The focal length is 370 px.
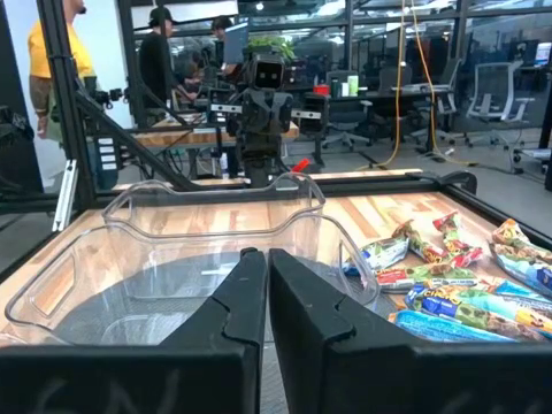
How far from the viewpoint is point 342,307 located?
72 millimetres

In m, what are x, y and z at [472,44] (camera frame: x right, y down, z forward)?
(2.326, -1.946, 4.697)

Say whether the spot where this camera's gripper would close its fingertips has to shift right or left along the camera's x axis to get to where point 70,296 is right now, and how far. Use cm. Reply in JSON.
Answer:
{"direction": "left", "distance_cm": 24.9}

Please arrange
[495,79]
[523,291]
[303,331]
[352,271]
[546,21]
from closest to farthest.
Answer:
[303,331] < [523,291] < [352,271] < [546,21] < [495,79]

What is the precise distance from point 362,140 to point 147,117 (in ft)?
13.502

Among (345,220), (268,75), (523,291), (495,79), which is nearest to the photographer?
(523,291)

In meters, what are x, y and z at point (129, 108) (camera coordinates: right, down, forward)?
(-0.821, -0.551, 2.019)

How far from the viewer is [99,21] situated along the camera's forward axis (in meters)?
2.470

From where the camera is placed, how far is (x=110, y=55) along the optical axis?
2.523 metres

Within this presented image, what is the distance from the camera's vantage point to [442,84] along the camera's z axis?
4854 millimetres

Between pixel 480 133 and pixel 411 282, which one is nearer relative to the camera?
pixel 411 282

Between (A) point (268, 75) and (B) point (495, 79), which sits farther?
(B) point (495, 79)

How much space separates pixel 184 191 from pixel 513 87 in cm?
524.0

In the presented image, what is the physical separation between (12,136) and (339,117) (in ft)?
15.580

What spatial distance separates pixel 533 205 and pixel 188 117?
9.143 ft

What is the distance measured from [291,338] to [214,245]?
0.482 metres

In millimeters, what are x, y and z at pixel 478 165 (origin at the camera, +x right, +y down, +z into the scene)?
(2204, -461, 4333)

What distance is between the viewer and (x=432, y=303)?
1.237 feet

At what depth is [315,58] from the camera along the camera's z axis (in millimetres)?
4876

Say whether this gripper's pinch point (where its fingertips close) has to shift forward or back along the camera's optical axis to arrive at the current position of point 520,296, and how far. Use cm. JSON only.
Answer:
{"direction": "forward", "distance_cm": 28.5}

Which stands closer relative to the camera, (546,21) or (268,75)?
(268,75)

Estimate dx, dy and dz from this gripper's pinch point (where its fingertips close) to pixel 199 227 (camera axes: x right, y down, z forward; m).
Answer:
(-0.133, 0.017, 0.533)

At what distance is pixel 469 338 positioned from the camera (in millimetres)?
337

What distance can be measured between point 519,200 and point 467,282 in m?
3.317

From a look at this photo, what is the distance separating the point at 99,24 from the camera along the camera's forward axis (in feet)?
8.079

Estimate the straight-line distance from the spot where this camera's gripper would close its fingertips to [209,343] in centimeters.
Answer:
5.3

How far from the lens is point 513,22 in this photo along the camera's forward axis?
4459 mm
